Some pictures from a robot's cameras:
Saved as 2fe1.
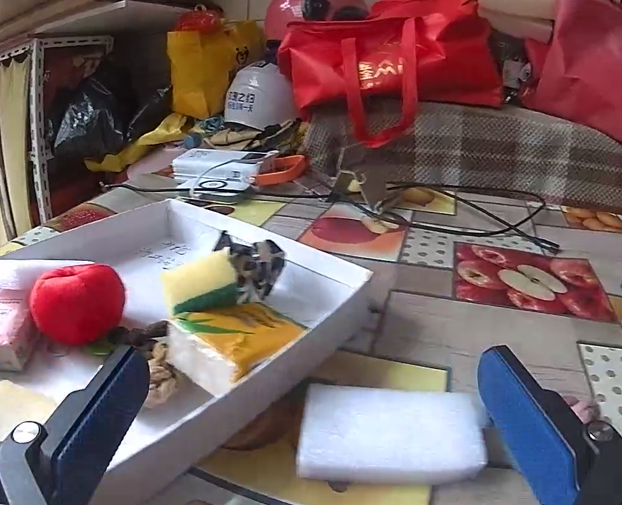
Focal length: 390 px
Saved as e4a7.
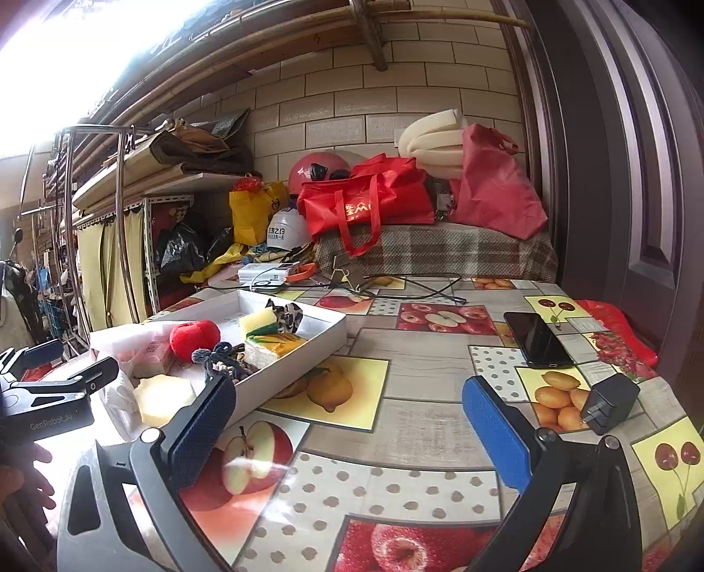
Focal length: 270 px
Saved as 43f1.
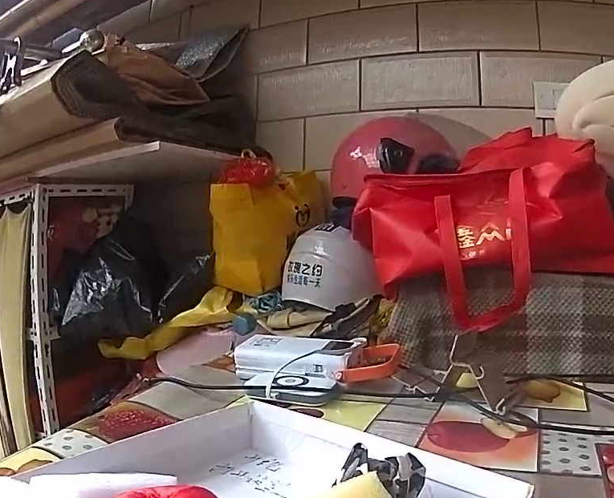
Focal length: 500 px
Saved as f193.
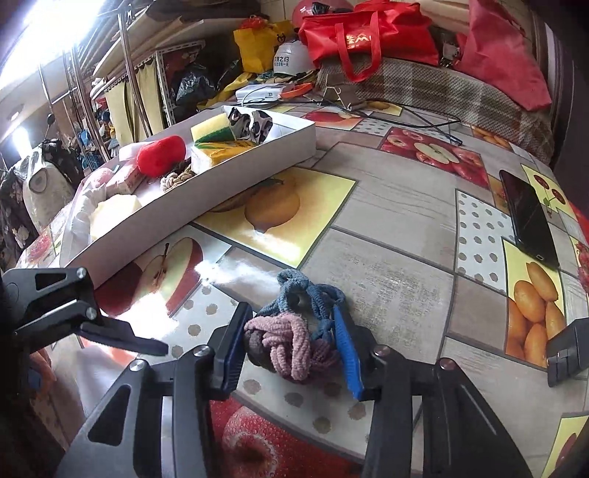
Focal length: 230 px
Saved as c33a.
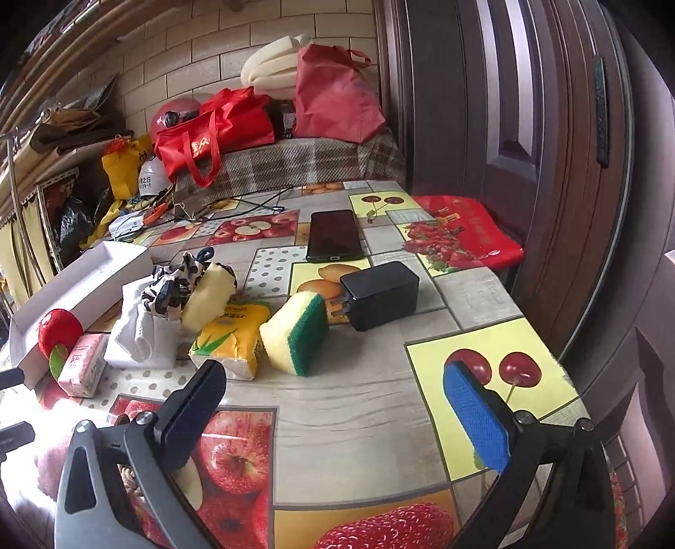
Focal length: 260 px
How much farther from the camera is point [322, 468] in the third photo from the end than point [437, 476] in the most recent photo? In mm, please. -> 224 millimetres
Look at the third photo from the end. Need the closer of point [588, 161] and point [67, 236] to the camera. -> point [588, 161]
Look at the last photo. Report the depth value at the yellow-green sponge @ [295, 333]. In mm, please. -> approx. 172 millimetres
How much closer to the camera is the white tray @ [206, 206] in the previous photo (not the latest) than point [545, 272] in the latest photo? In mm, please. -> 85 millimetres
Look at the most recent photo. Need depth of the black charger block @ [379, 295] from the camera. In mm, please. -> approx. 213 millimetres
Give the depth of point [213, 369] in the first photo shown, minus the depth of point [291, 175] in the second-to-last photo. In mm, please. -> -46 millimetres
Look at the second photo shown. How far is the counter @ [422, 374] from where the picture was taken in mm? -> approx. 290 millimetres
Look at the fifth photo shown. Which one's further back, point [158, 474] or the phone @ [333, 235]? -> the phone @ [333, 235]
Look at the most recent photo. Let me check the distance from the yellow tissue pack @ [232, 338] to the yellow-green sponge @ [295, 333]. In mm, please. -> approx. 55 millimetres
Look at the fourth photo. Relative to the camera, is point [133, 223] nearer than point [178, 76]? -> yes
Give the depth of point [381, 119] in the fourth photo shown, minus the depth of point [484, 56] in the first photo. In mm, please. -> -238 millimetres
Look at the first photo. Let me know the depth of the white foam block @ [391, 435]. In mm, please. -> approx. 169 millimetres
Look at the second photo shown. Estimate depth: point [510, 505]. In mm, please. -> approx. 121 millimetres
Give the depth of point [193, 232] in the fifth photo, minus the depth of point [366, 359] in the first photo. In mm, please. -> 222 millimetres
